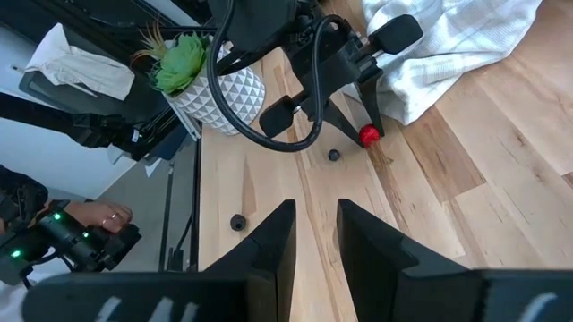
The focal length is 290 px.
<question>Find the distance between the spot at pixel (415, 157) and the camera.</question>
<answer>approximately 30.9 centimetres</answer>
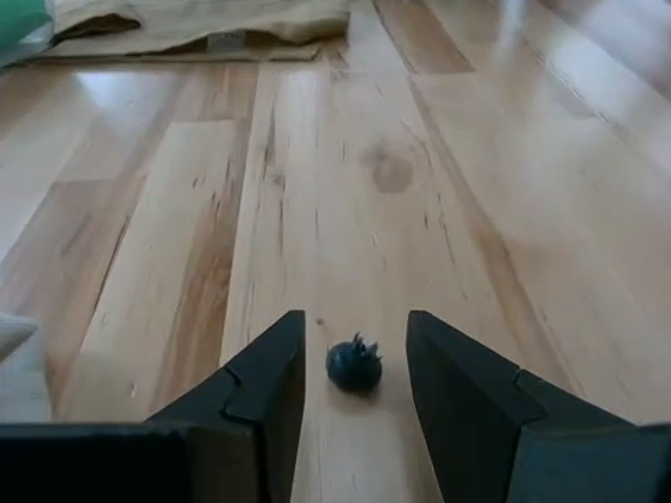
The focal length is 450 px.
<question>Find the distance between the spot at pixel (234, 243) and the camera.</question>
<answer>approximately 16.7 centimetres</answer>
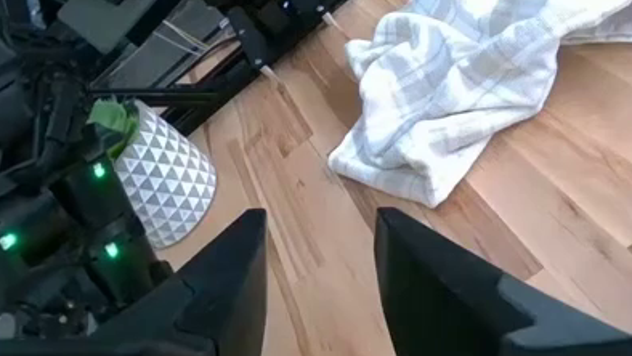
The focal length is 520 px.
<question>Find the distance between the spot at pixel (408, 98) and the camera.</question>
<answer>approximately 49.4 centimetres</answer>
